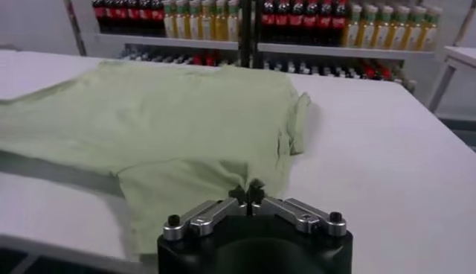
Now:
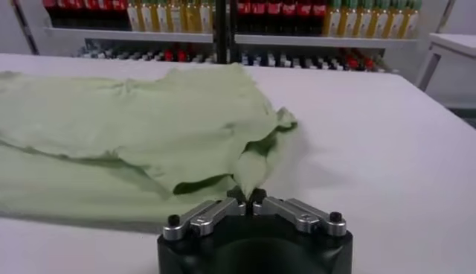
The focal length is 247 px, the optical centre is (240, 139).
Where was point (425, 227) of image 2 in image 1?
[379, 189]
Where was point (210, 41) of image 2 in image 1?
[236, 48]
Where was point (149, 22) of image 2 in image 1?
[182, 31]
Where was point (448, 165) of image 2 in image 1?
[414, 152]
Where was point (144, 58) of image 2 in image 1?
[175, 62]
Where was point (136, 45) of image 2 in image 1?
[169, 50]
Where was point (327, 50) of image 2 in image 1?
[345, 59]
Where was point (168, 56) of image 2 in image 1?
[197, 61]
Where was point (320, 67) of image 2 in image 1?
[338, 75]
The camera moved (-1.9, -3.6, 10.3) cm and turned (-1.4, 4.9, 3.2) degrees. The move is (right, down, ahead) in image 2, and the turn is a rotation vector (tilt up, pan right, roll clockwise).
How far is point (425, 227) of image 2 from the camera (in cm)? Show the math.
Match in image 1: (379, 189)
Lens distortion: small
Corrected for the turn = (379, 189) rotated by (1.4, -4.9, -3.2) degrees = (354, 174)
Parallax in x = 354 - 425 = -71 px
Pixels from centre = 354 - 240 = 114 px
Depth = (focal length * move right - pixels from centre * move ahead) / parallax = (247 * (-1.9) - 114 * 10.3) / (-71) = (-469.3 - 1174.2) / (-71) = -1643.5 / (-71) = 23.1 cm
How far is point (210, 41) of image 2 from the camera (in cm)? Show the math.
Match in image 1: (236, 48)
Lens distortion: small
Corrected for the turn = (236, 48) rotated by (1.4, -4.9, -3.2) degrees = (209, 41)
Parallax in x = 209 - 210 = -1 px, too small to triangulate
Depth by eye: about 124.2 cm
